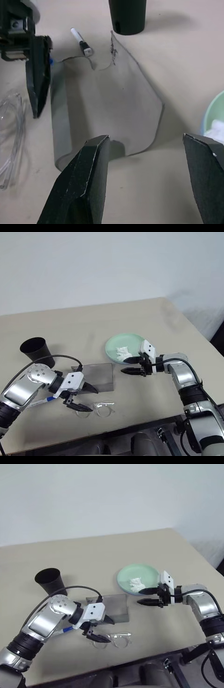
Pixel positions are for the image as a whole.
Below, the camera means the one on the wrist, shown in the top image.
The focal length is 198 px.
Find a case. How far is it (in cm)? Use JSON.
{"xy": [106, 110], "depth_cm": 21.6}
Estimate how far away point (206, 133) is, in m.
0.148
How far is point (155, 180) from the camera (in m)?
0.161
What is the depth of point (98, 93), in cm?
23.8
